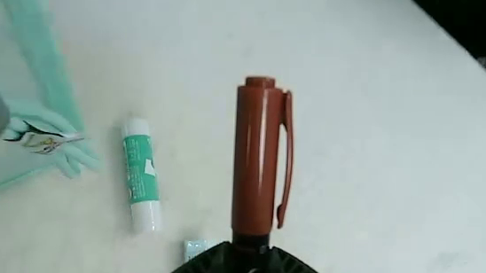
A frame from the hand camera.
(1) The green-and-white glue stick at 141,171 — how wide is it in reality? Report lengths in inches. Just the number.
Solution: 0.7
(2) In the real world, how long is the green-and-white glue stick at 141,171? Report lengths in inches. Just the number.
Solution: 3.3
(3) How far is it from the brown pen at 263,105 over to the green-and-white glue stick at 141,171? Report lengths in inches. Just the number.
Solution: 7.2
